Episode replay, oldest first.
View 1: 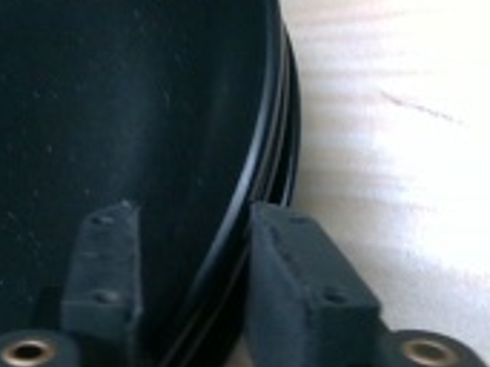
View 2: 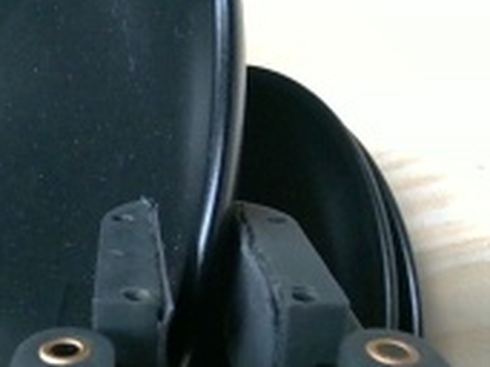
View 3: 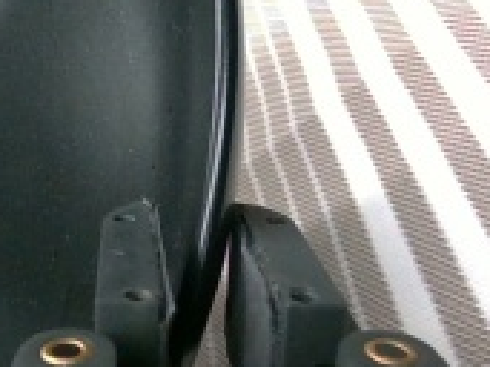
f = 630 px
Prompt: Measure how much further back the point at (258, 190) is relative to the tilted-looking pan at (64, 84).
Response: About 85 mm

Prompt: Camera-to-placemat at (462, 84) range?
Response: About 237 mm

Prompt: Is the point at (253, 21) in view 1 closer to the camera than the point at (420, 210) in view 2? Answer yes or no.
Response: Yes

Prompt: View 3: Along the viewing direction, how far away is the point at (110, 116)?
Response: About 177 mm

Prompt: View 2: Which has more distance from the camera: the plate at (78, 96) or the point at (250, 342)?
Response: The plate at (78, 96)

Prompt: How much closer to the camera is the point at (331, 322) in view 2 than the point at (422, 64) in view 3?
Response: 178 mm

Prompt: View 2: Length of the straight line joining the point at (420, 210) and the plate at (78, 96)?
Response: About 107 mm

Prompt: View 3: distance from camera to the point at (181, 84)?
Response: About 151 mm

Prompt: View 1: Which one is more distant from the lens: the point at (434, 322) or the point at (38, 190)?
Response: The point at (38, 190)

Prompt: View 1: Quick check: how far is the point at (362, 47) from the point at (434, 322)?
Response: About 80 mm

